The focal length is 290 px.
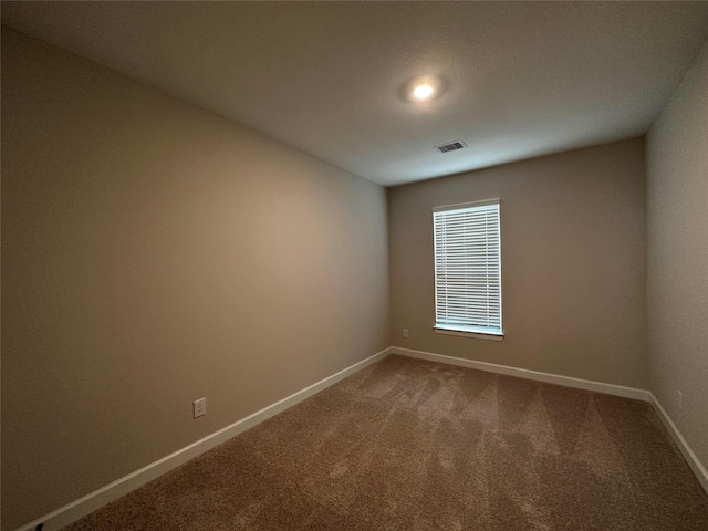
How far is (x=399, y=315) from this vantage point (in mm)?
4242

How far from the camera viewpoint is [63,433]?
1.50m

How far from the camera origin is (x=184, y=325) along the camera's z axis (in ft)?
6.56

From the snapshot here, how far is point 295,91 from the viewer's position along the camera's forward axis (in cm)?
192

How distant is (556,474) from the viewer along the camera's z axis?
1776 millimetres

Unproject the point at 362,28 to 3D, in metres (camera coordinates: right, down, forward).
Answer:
(0.04, -1.18, 1.42)

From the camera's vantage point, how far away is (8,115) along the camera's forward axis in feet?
4.46

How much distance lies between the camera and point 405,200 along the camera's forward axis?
4160 mm

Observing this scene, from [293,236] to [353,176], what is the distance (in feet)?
4.35

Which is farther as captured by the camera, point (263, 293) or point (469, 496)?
point (263, 293)

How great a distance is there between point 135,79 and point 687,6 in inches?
116

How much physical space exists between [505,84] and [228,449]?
10.4 ft

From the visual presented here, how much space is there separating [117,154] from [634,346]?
14.6ft

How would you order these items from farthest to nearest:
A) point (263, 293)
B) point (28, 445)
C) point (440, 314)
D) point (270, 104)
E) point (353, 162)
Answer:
1. point (440, 314)
2. point (353, 162)
3. point (263, 293)
4. point (270, 104)
5. point (28, 445)

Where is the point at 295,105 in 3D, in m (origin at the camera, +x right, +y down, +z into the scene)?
(-0.42, -1.16, 2.08)

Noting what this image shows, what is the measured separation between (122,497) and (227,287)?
1.37 metres

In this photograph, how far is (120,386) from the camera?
5.56ft

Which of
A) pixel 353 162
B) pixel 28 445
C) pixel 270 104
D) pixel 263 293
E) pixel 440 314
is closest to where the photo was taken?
pixel 28 445

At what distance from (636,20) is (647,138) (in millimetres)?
1745

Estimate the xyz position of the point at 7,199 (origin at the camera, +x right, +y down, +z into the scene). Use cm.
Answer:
(-163, -31, 135)

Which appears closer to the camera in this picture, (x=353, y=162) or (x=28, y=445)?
(x=28, y=445)

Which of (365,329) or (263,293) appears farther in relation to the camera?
(365,329)

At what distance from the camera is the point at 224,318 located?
223 centimetres
